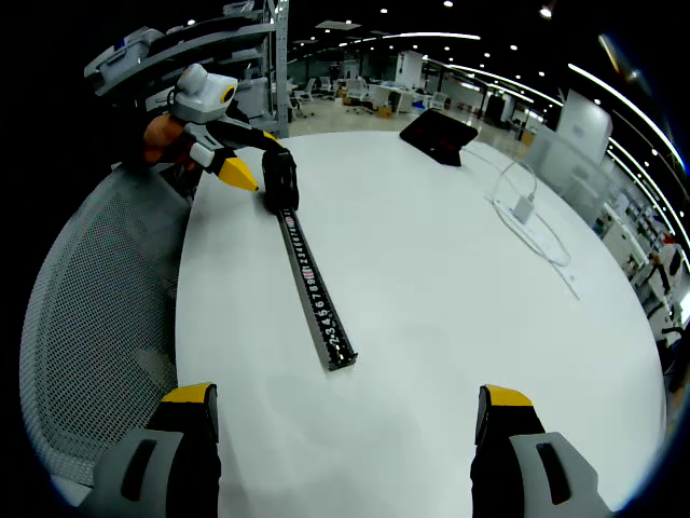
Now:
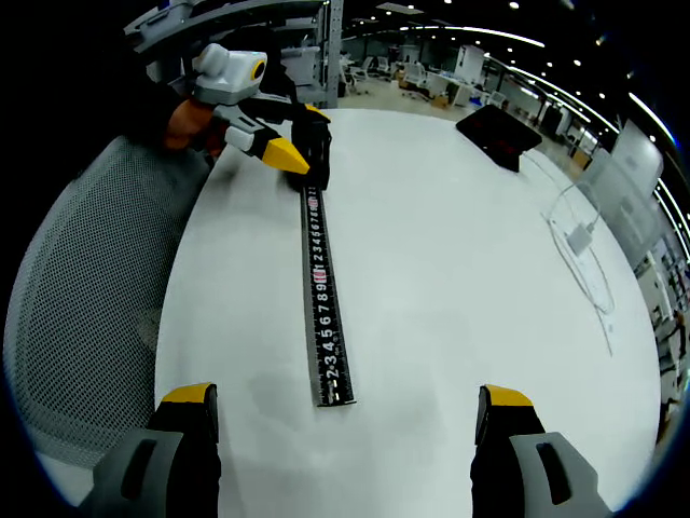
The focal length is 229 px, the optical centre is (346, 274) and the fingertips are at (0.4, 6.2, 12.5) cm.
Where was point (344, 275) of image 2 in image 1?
[329, 280]
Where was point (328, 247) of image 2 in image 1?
[311, 255]
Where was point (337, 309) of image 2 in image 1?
[331, 304]
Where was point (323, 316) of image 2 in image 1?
[321, 310]
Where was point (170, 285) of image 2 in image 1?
[176, 319]
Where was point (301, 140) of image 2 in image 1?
[273, 170]
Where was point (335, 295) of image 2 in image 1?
[327, 293]
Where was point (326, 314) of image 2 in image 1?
[322, 308]
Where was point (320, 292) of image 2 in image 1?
[314, 293]
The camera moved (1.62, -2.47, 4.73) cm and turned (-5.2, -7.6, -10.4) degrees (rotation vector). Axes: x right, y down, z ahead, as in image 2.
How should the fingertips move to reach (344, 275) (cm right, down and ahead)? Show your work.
Same point in image 1: (329, 280)
Lens distortion: small
Corrected for the turn = (329, 280) rotated by (5.2, 7.6, 10.4) degrees = (360, 259)
Disparity in x = 360 - 344 = 16 px
Pixels from centre = 360 - 346 = 14 px
Depth = (focal length · move right - pixels from centre · move ahead) / disparity = (229 · 1.62 - 14 · 4.73) / 16 = (370.98 - 66.22) / 16 = 304.76 / 16 = 19.0 cm
Right of the camera = (x - centre x) · depth / focal length = (344 - 346) · 19.0 / 229 = -0.2 cm
Down from the camera = (y - centre y) · depth / focal length = (275 - 274) · 19.0 / 229 = 0.1 cm
From the fingertips = (right, down, depth) - fingertips = (-0.2, 0.1, 19.0) - (0.4, 6.2, 12.5) = (-0.6, -6.1, 6.5) cm
Between the fingers? no
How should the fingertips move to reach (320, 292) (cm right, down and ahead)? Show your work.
Same point in image 1: (314, 293)
Lens distortion: small
Corrected for the turn = (314, 293) rotated by (5.2, 7.6, 10.4) degrees = (343, 269)
Disparity in x = 343 - 320 = 23 px
Pixels from centre = 343 - 346 = -3 px
Depth = (focal length · move right - pixels from centre · move ahead) / disparity = (229 · 1.62 - (-3) · 4.73) / 23 = (370.98 - (-14.19)) / 23 = 385.17 / 23 = 16.7 cm
Right of the camera = (x - centre x) · depth / focal length = (320 - 346) · 16.7 / 229 = -1.9 cm
Down from the camera = (y - centre y) · depth / focal length = (292 - 274) · 16.7 / 229 = 1.3 cm
From the fingertips = (right, down, depth) - fingertips = (-1.9, 1.3, 16.7) - (0.4, 6.2, 12.5) = (-2.3, -4.9, 4.2) cm
Between the fingers? no
